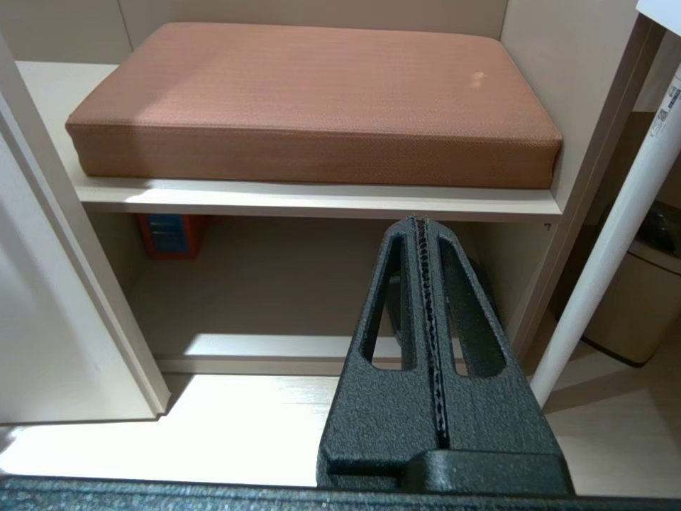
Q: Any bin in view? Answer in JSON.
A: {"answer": true}
